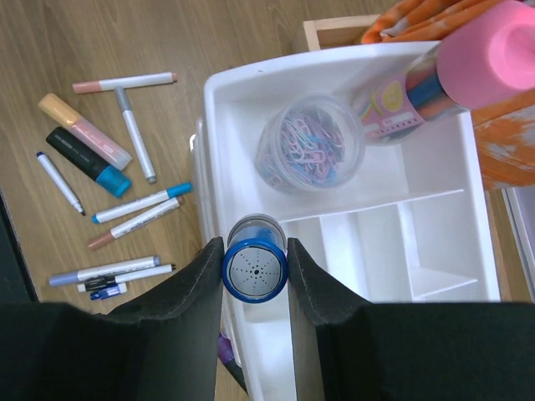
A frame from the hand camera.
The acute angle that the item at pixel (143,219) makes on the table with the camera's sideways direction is 28 degrees.
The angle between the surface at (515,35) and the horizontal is 32 degrees.
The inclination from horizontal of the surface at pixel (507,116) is 82 degrees.
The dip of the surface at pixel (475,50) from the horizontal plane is 88 degrees.
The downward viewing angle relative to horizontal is 76 degrees.
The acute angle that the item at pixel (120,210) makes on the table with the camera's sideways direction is 21 degrees.
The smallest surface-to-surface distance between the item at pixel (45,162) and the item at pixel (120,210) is 1 centimetre.
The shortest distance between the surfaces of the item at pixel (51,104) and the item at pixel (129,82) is 2 centimetres.
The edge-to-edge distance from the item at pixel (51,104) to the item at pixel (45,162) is 4 centimetres.
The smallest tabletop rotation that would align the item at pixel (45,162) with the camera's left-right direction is 56 degrees.
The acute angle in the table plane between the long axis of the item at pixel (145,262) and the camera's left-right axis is 10 degrees.
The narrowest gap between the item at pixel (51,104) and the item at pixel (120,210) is 4 centimetres.
